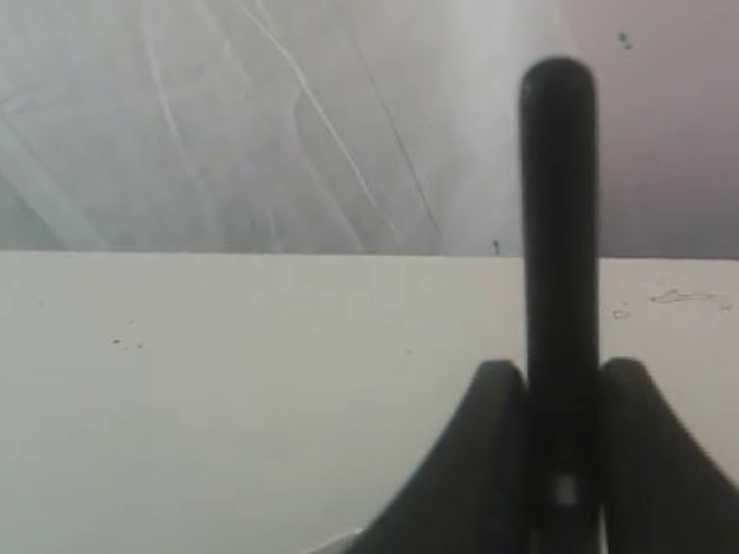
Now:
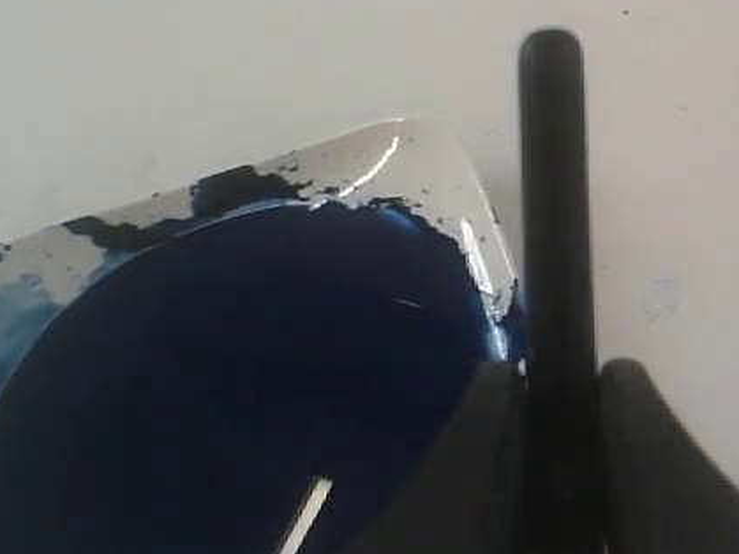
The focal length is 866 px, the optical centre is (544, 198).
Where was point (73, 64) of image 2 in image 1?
[39, 479]
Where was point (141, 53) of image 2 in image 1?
[108, 459]
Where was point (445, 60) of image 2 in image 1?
[412, 434]
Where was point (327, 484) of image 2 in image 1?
out of view
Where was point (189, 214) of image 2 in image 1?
out of view
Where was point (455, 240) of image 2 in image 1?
out of view
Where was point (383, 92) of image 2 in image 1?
[353, 478]
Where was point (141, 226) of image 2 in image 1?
out of view
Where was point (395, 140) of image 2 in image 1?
hidden
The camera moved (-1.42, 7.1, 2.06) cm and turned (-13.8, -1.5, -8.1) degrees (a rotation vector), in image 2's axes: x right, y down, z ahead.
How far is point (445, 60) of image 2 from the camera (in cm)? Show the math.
Match in image 1: (412, 434)
Lens distortion: small
Corrected for the turn = (412, 434) rotated by (13.8, 1.5, 8.1) degrees = (423, 202)
Shift in y = 202 - 60 = 142 px
Pixels from centre = 202 - 198 = 4 px
Depth = (focal length * move down - pixels from centre * move ahead) / shift = (866 * 7.1 - 4 * 2.06) / 142 = (6148.6 - 8.24) / 142 = 6140.36 / 142 = 43.2 cm
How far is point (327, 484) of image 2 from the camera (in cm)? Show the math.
Match in image 1: out of view, so can't triangulate
Depth ~ 30.8 cm
